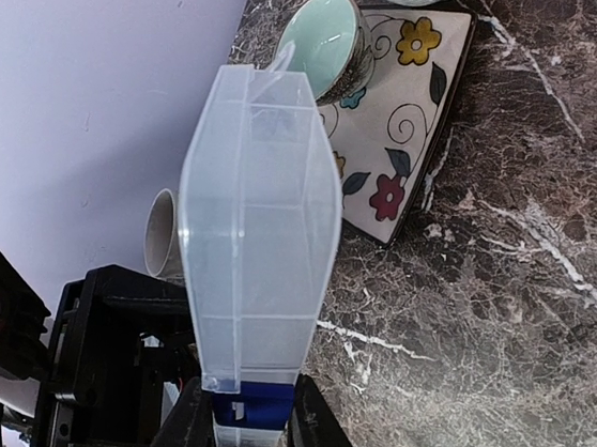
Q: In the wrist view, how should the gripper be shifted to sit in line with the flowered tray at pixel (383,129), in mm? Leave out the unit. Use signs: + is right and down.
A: +117, -17
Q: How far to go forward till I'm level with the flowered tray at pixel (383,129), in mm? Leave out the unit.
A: 243
